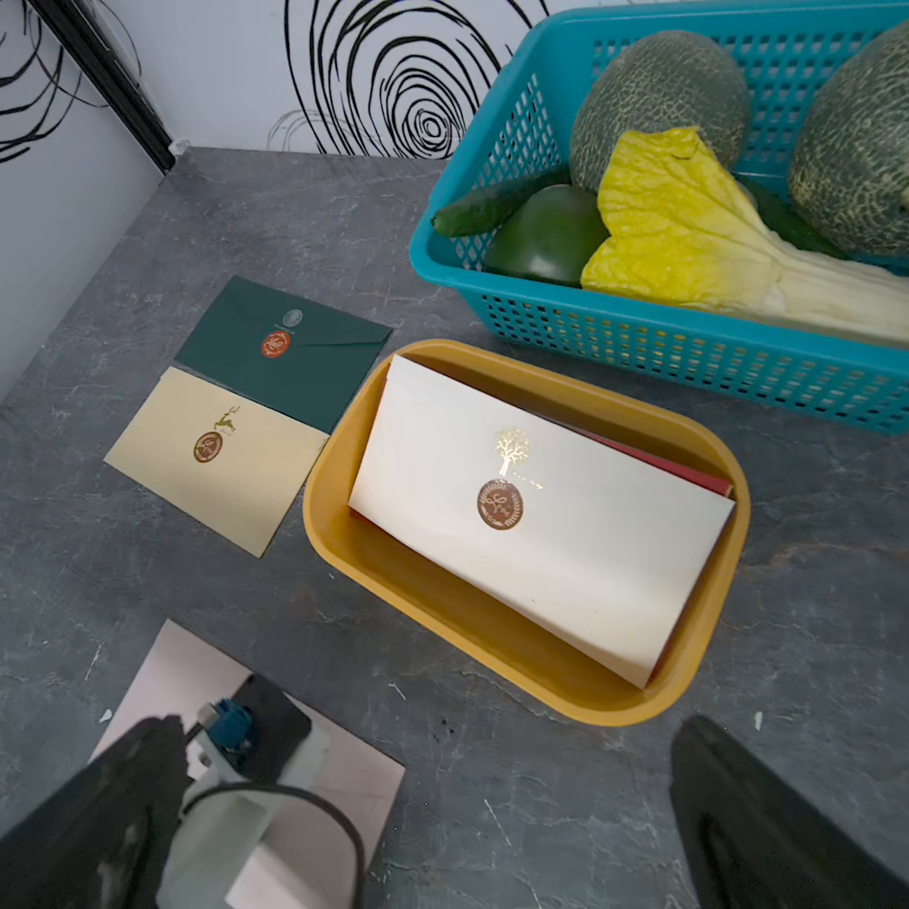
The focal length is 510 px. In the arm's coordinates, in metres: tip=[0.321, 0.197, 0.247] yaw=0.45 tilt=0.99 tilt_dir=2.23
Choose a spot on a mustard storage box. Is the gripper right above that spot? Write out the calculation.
Mustard storage box: at (501, 662)
Where the gripper would land: (551, 747)
Offset right in the picture ≈ -0.015 m
Offset up in the picture ≈ 0.035 m
Picture right, in the arm's axes = (cos(yaw), sin(yaw)) = (cos(0.45), sin(0.45)) = (0.900, 0.435)
Picture up, in the arm's axes = (-sin(yaw), cos(yaw)) = (-0.435, 0.900)
Move = offset right × picture right + offset up × picture up = -0.015 × (0.900, 0.435) + 0.035 × (-0.435, 0.900) = (-0.029, 0.025) m
Target = tip + move = (0.321, 0.197) + (-0.029, 0.025) = (0.292, 0.222) m
Distance to move = √((-0.029)² + 0.025²) = 0.038 m
Lined up (within 0.02 m)? 0.038 ≥ 0.02, so no
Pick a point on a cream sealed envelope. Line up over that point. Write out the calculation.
Cream sealed envelope: at (546, 551)
Where the gripper would land: (551, 747)
Offset right in the picture ≈ 0.011 m
Offset up in the picture ≈ 0.095 m
Picture right, in the arm's axes = (cos(yaw), sin(yaw)) = (cos(0.45), sin(0.45)) = (0.900, 0.435)
Picture up, in the arm's axes = (-sin(yaw), cos(yaw)) = (-0.435, 0.900)
Move = offset right × picture right + offset up × picture up = 0.011 × (0.900, 0.435) + 0.095 × (-0.435, 0.900) = (-0.031, 0.090) m
Target = tip + move = (0.321, 0.197) + (-0.031, 0.090) = (0.290, 0.287) m
Distance to move = √((-0.031)² + 0.090²) = 0.095 m
Lined up to begin with (within 0.02 m)? 0.095 ≥ 0.02, so no
